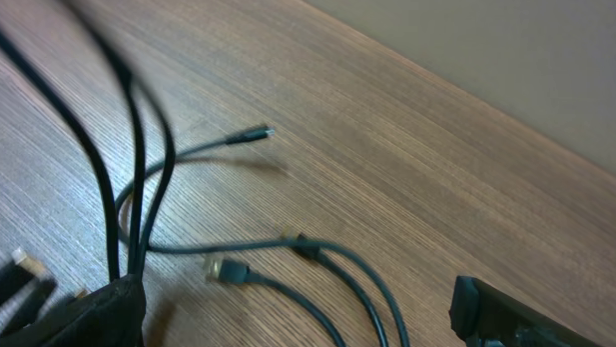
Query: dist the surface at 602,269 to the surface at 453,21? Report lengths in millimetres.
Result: Estimated: 307 millimetres.
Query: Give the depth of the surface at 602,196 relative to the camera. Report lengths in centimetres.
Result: 36.1 centimetres, roughly.
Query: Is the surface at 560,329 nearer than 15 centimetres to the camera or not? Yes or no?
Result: yes
